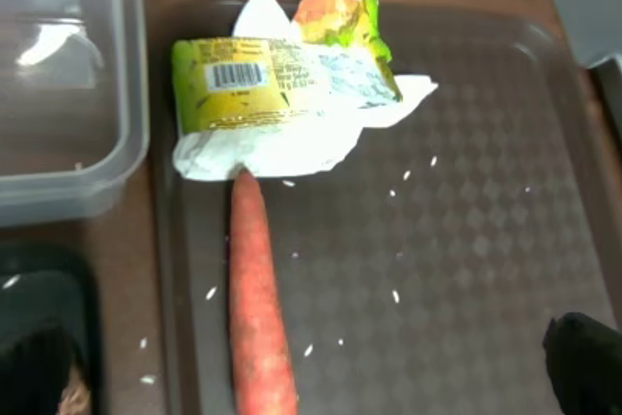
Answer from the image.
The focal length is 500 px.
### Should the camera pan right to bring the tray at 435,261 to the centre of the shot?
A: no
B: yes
B

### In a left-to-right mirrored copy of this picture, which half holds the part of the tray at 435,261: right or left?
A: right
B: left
B

